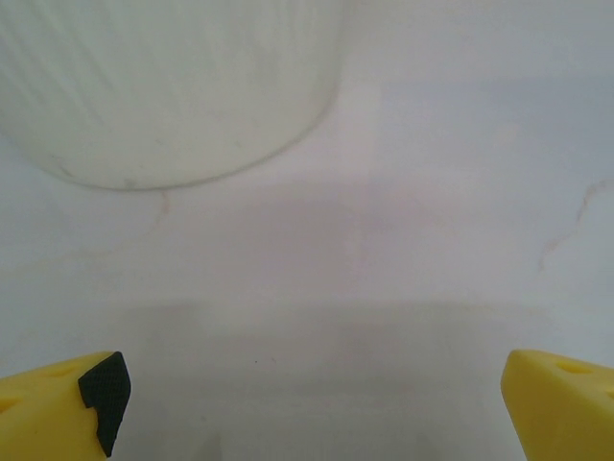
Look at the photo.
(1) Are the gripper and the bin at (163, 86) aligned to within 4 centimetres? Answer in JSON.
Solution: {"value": false}
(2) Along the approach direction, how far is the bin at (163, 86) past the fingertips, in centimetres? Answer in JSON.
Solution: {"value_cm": 9.7}
